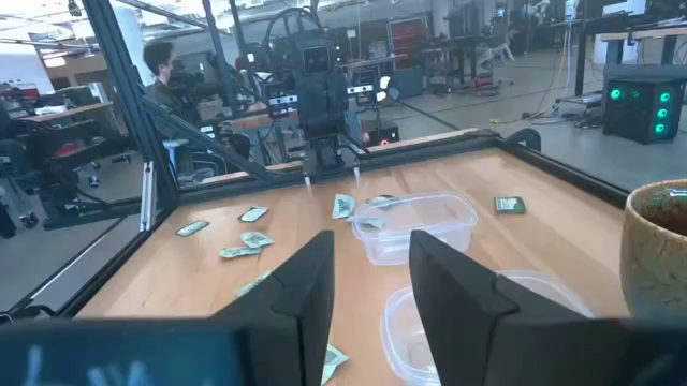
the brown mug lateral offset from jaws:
right by 18.0cm
